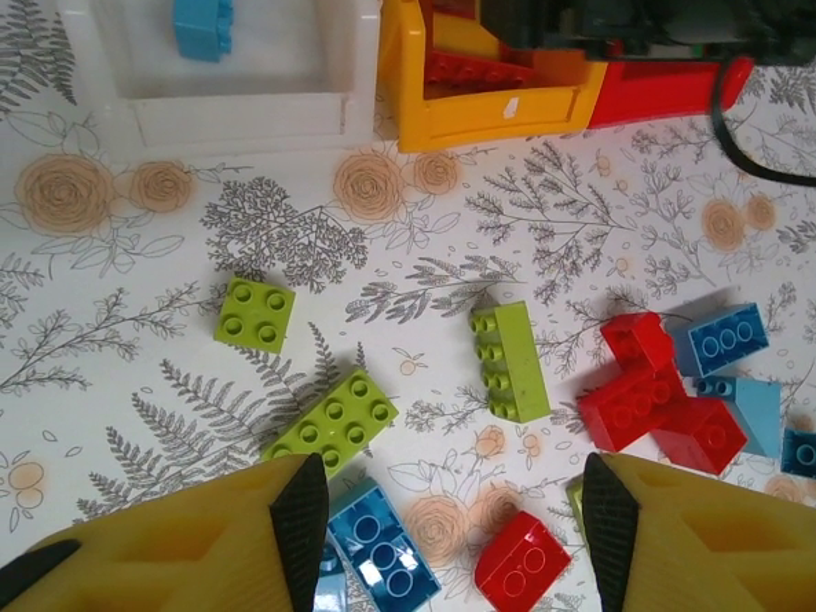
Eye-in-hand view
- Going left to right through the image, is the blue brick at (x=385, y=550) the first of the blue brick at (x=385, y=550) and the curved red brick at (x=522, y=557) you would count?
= yes
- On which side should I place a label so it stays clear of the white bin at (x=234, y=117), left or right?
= right
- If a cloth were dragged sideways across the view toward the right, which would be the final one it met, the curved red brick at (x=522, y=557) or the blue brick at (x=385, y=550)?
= the curved red brick
